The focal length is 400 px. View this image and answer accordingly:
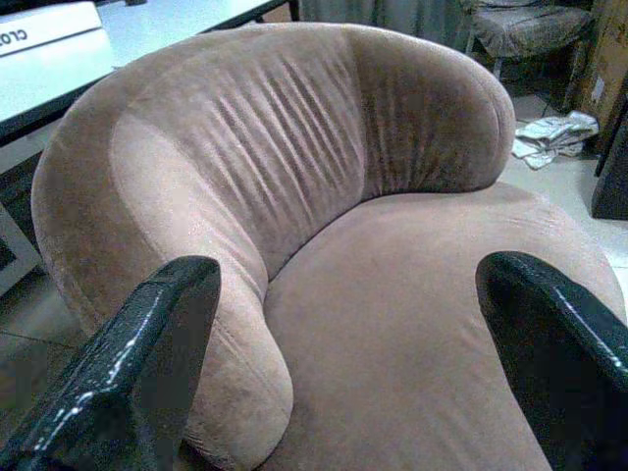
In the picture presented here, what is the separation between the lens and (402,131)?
0.80m

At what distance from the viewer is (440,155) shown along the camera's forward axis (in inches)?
32.07

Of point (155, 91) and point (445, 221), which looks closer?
point (155, 91)

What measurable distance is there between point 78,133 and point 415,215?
0.57m

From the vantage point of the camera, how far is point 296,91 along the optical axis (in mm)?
717

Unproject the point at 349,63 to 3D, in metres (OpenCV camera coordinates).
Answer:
(0.066, -0.332, 0.768)

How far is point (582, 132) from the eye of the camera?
1.50 metres

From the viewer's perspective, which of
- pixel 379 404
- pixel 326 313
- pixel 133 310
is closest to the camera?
pixel 133 310

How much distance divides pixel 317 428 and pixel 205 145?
409mm

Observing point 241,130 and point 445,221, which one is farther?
point 445,221

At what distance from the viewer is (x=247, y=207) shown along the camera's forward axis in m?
0.63

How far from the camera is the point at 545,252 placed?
646mm

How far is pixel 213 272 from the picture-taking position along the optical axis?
0.10 metres

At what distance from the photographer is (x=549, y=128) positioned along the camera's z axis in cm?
155.6

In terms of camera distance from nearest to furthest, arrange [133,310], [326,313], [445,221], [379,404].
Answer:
1. [133,310]
2. [379,404]
3. [326,313]
4. [445,221]

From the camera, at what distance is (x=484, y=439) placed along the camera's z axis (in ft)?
1.47

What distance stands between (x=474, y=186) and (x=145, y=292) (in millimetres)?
860

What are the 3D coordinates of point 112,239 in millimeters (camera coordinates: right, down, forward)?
(-192, 3, 380)

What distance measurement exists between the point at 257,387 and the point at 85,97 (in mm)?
439

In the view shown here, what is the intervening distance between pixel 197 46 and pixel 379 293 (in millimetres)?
494

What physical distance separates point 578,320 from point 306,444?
0.47m

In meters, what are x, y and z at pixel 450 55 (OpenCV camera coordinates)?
(0.260, -0.349, 0.770)

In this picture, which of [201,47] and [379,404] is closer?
[379,404]
